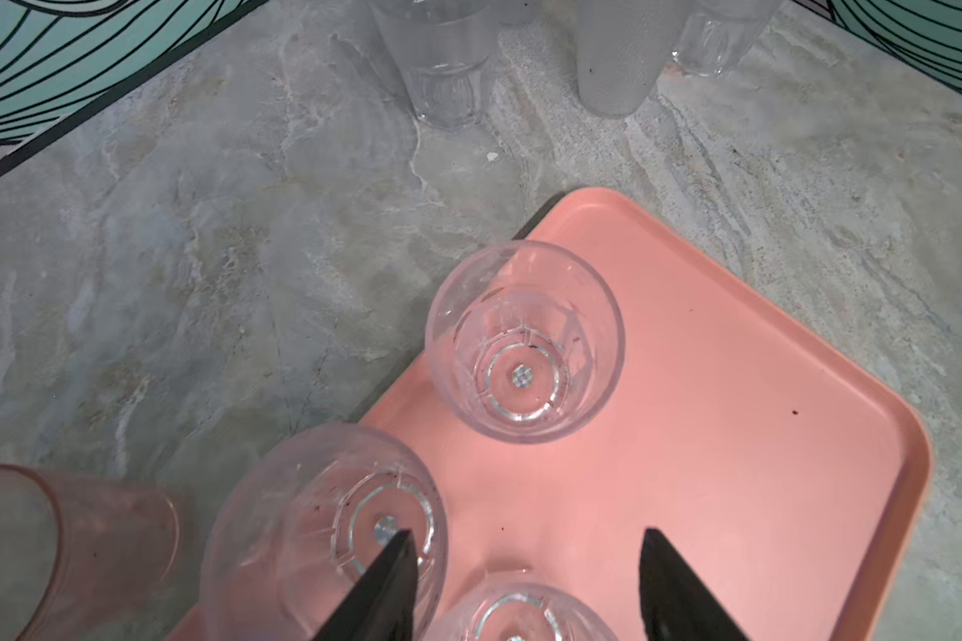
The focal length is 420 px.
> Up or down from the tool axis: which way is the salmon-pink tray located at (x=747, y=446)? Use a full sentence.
To aim directly at the salmon-pink tray located at (x=747, y=446), the end effector must shift, in its own frame, down.
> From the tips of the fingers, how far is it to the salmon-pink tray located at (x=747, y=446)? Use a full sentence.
The distance separating the salmon-pink tray from the fingertips is 208 mm.
